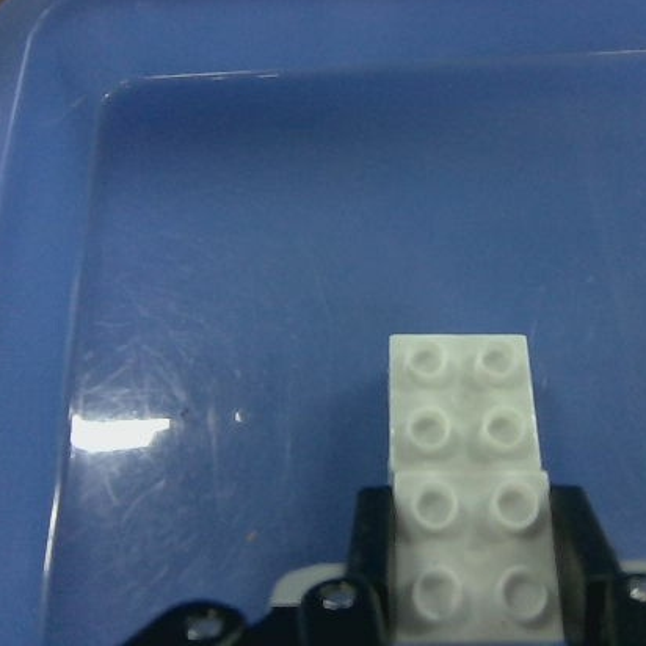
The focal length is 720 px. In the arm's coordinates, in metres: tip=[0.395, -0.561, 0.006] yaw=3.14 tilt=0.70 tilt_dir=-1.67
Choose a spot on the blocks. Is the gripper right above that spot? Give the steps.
Blocks: pixel (461, 413)
Going straight down, the gripper lands at: (472, 537)
Offset right in the image ~ -0.003 m
Offset up in the image ~ 0.022 m
Image right, in the arm's axes = (cos(yaw), sin(yaw)) = (cos(3.14), sin(3.14)) = (-1.000, 0.002)
Image up, in the arm's axes = (-sin(yaw), cos(yaw)) = (-0.002, -1.000)
Move = offset right * image right + offset up * image up = -0.003 * (-1.000, 0.002) + 0.022 * (-0.002, -1.000) = (0.003, -0.022) m
Goal = tip + move = (0.395, -0.561) + (0.003, -0.022) = (0.398, -0.583) m
Length of the move = sqrt(0.003**2 + (-0.022)**2) = 0.022 m
Lined up (within 0.02 m)? 0.022 >= 0.02, so no
